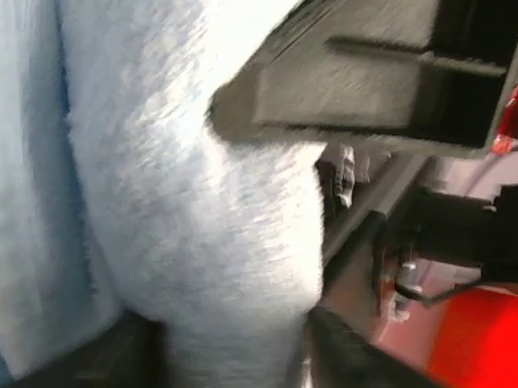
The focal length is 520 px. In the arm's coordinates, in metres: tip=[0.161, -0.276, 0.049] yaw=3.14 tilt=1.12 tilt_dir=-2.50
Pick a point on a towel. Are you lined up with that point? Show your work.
Towel: pixel (25, 181)
Where the gripper would land, going straight down: (126, 284)
Offset right in the picture: about -0.040 m
Offset up in the picture: about 0.040 m
Picture right, in the arm's axes = (cos(yaw), sin(yaw)) = (cos(3.14), sin(3.14)) = (-1.000, 0.002)
Picture up, in the arm's axes = (-sin(yaw), cos(yaw)) = (-0.002, -1.000)
Move = offset right * picture right + offset up * picture up = -0.040 * (-1.000, 0.002) + 0.040 * (-0.002, -1.000) = (0.040, -0.040) m
New position = tip + move = (0.161, -0.276) + (0.040, -0.040) = (0.201, -0.316) m
Distance to move = sqrt(0.040^2 + (-0.040)^2) = 0.057 m
Lined up (within 0.02 m)? 0.057 >= 0.02, so no
